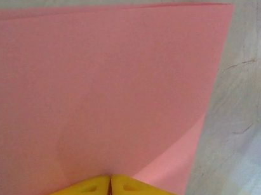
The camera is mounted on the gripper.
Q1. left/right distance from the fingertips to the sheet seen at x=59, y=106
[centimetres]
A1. 1.3 left

